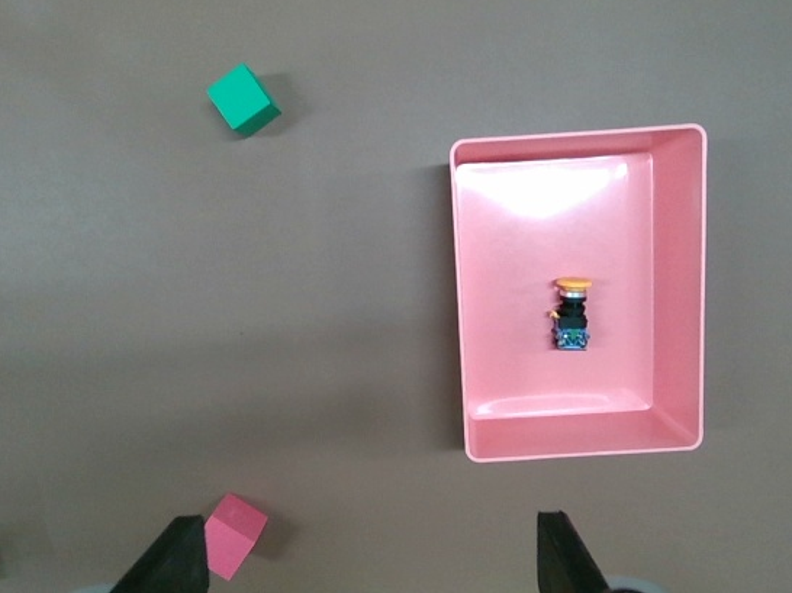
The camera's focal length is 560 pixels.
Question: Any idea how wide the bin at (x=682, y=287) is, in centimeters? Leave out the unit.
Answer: 25.6

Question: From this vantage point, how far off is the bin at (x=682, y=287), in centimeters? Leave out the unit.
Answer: 58.6

